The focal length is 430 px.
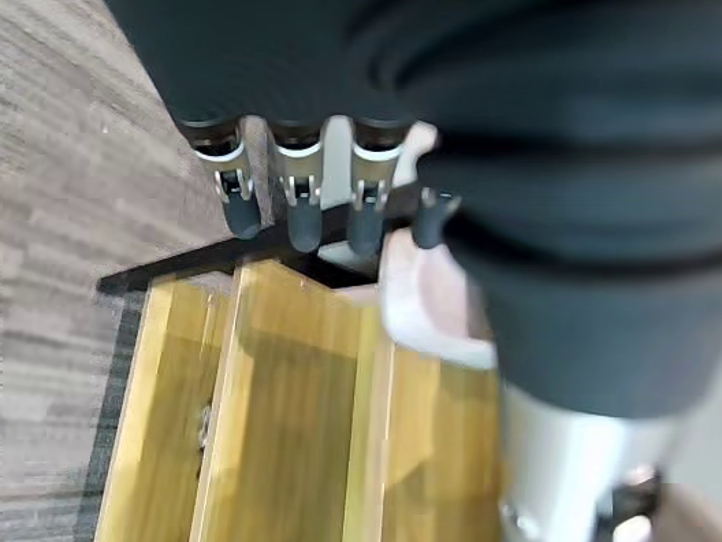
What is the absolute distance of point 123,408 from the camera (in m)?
0.496

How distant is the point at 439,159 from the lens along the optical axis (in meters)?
0.063

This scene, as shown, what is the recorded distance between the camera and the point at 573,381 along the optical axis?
0.196 ft

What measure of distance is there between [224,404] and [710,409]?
0.418 m

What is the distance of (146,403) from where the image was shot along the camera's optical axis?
505mm

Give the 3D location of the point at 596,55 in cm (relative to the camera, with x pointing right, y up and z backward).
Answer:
(2.2, 2.0, -4.2)

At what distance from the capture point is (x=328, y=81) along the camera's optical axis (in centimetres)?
7.4

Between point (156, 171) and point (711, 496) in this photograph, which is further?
point (156, 171)

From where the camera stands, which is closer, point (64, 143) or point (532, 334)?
point (532, 334)

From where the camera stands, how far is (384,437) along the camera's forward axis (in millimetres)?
278

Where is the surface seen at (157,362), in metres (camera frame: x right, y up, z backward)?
(-0.249, -0.113, -0.522)

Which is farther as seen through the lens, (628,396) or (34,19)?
(34,19)

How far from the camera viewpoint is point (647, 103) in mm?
42

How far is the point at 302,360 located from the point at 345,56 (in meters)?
0.417

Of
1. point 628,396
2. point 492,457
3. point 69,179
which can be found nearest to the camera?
point 628,396

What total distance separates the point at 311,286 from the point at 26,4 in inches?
20.19

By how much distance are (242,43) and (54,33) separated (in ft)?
2.303

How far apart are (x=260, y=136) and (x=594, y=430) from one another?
839 mm

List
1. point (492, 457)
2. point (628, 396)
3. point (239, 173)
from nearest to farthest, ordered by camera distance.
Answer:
point (628, 396) < point (239, 173) < point (492, 457)

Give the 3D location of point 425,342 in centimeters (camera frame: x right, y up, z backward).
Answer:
(4.6, -5.1, -29.7)

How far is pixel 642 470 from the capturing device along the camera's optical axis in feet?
0.220

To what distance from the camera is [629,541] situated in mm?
75

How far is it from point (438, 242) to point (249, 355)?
0.308m
